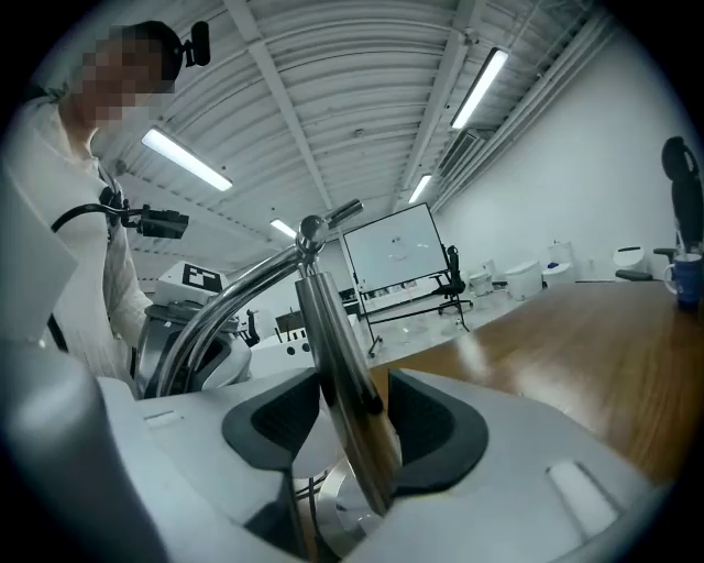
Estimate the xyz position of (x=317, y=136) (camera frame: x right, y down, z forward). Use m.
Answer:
(-0.429, -1.792, 1.621)

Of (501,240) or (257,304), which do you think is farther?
(257,304)

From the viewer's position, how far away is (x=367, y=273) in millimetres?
2110

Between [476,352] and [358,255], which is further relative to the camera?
[358,255]

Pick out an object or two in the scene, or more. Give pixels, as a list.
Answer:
- top joint (311, 232)

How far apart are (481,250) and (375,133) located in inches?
122.45

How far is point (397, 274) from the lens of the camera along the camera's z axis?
1.986 meters

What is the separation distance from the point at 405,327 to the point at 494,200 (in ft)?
9.558

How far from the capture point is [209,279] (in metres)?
0.176

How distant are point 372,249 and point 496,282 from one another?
2833 mm

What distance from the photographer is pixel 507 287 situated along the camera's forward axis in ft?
8.298

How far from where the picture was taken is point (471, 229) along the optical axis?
3.195 m

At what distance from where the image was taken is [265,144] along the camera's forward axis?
146.9cm

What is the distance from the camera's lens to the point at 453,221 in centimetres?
367.9

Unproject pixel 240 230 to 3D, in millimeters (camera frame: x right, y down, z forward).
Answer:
(-2230, -1052, 2859)

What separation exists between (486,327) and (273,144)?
8.114ft

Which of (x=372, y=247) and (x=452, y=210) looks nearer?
(x=372, y=247)

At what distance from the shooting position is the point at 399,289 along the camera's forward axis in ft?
14.143
